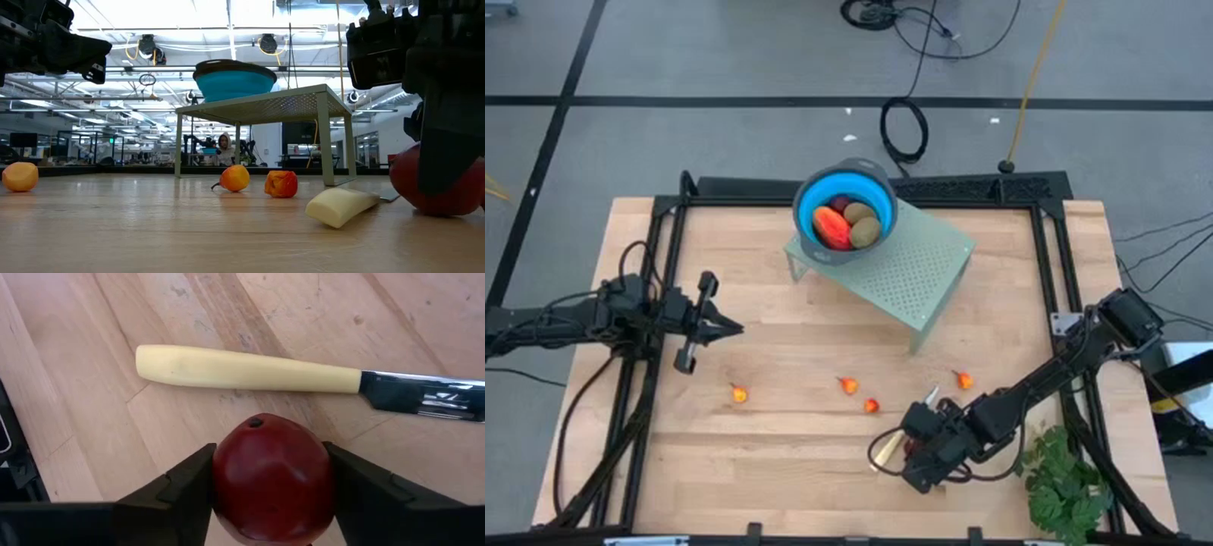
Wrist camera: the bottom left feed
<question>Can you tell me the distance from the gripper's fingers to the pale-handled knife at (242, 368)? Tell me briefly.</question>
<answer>My estimate: 0.039 metres.</answer>
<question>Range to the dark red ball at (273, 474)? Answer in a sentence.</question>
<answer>The dark red ball at (273, 474) sits about 0.075 metres away.</answer>
